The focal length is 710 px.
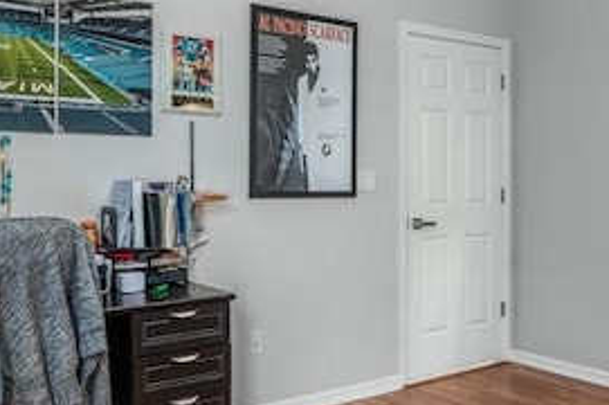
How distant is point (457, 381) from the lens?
14.6ft

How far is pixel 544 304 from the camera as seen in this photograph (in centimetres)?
463

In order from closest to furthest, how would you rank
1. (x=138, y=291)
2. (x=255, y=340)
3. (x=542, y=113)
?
(x=138, y=291) → (x=255, y=340) → (x=542, y=113)

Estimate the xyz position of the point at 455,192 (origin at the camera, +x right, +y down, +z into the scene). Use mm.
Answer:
(979, -71, 4540)

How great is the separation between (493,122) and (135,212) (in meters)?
2.60

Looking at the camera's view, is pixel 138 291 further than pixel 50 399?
Yes

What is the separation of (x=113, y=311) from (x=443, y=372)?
96.1 inches

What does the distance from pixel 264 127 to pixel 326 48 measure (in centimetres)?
60

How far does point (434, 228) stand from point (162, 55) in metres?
2.02

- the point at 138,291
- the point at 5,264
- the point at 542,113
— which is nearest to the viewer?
the point at 5,264

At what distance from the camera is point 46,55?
3105 mm

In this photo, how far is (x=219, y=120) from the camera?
3.60m

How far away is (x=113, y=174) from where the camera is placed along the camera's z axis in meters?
3.30

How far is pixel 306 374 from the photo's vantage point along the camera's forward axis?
3.94 meters

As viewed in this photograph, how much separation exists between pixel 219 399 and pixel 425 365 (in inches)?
70.8

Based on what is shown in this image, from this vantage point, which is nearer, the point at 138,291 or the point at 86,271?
the point at 86,271

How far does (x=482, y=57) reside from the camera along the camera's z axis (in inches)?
182

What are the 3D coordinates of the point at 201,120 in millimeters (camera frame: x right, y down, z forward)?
(-503, -412, 3545)

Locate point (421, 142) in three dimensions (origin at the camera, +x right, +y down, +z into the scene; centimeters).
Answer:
(73, -38, 437)

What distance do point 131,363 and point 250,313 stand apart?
99 cm

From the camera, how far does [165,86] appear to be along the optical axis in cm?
342

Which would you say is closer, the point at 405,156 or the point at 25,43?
the point at 25,43

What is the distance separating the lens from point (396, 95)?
423 centimetres
